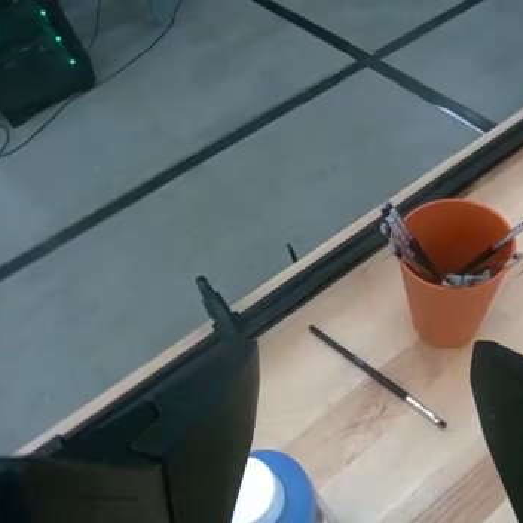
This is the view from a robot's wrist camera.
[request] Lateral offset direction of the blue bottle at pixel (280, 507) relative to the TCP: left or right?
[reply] Hmm, left.
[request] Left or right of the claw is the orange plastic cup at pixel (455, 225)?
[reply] Confirmed: right.
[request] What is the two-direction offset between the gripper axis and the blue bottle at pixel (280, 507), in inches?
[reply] The in-plane displacement from the gripper axis to the blue bottle at pixel (280, 507) amounts to 1.3 in to the left and 4.5 in down.
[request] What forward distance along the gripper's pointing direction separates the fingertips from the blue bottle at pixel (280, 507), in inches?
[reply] Something like 2.6 in.
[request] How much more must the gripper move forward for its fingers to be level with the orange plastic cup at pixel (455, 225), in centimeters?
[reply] Approximately 25.9 cm.
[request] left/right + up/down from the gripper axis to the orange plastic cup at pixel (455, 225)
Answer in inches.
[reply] It's 3.3 in to the right and 1.4 in down in the gripper's frame.
